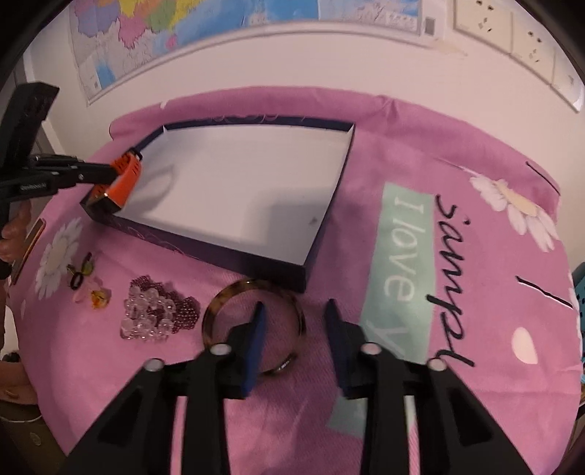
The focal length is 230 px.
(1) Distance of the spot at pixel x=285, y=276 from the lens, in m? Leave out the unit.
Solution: 0.126
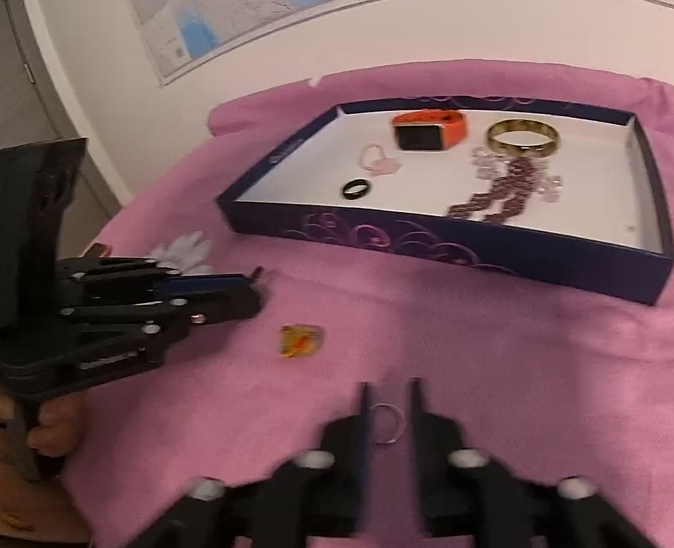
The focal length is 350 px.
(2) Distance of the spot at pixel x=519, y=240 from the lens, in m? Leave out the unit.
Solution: 0.141
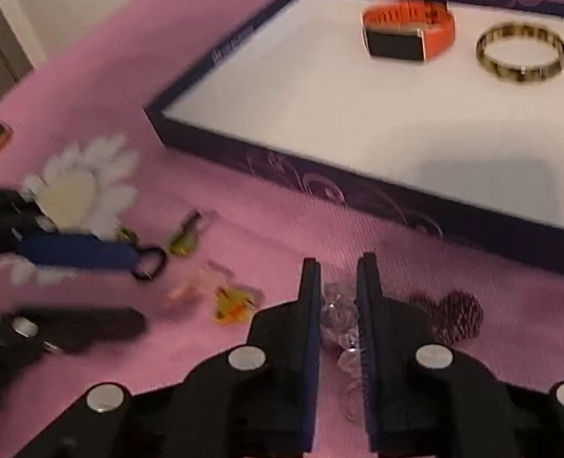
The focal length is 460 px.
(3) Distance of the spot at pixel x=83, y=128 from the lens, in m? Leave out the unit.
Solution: 0.361
